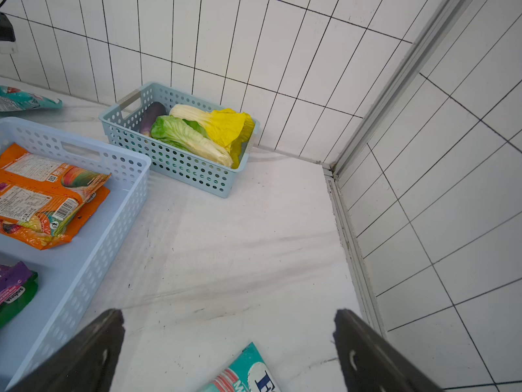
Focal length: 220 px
### Give the lateral move that would center the gripper on the orange-edged bag at (32,191).
1: 29.8 centimetres right
2: 29.8 centimetres left
2

### Give the lateral move that would center the gripper on the basket at (199,172).
1: 6.2 centimetres left
2: 6.2 centimetres right
1

### How much more must the gripper move forward for its fingers to be level with the basket at (199,172)?
1: 8.8 centimetres
2: 17.4 centimetres
3: 34.5 centimetres
3

### remaining end effector advance to the orange-edged bag at (32,191)?
1: 23.2 centimetres
2: 46.9 centimetres
1

